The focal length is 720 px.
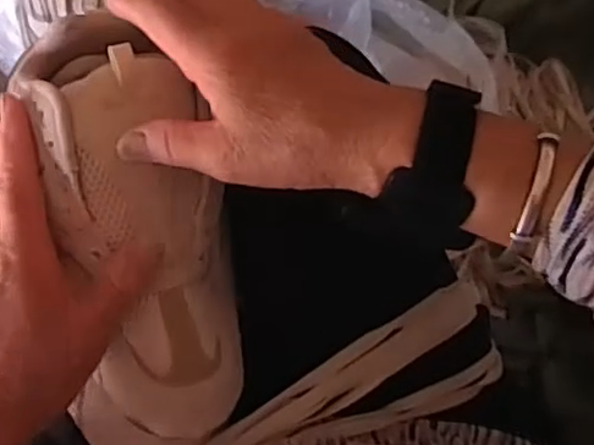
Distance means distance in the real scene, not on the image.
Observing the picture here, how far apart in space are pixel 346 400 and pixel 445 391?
63 mm

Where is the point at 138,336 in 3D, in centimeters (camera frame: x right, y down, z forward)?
(-8.0, 5.8, 36.5)

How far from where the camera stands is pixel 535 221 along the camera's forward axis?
0.300 m

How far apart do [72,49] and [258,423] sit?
9.05 inches

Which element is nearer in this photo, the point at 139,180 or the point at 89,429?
the point at 139,180

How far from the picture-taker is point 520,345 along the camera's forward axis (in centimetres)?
77.6

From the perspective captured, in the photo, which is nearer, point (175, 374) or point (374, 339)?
point (175, 374)

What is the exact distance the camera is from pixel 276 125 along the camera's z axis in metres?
0.309

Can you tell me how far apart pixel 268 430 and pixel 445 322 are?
12.1 centimetres

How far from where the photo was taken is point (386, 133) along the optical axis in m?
0.302

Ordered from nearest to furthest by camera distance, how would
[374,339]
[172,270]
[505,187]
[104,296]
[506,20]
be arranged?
[505,187]
[104,296]
[172,270]
[374,339]
[506,20]

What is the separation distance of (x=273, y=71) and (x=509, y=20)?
0.591 meters

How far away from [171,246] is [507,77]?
58.8 cm

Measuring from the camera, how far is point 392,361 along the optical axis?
41.4 centimetres

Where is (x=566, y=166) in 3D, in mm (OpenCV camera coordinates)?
(108, -22, 297)

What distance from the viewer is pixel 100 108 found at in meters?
0.344

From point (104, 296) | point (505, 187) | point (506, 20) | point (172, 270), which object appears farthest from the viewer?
point (506, 20)

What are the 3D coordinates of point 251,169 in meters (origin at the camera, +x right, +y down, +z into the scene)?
(-0.020, -0.023, 0.317)

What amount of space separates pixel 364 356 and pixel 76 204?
0.180 m

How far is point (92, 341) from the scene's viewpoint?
1.104 feet

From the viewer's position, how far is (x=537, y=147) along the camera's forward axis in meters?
0.304

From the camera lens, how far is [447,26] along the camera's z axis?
2.303 ft

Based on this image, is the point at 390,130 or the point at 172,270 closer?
the point at 390,130
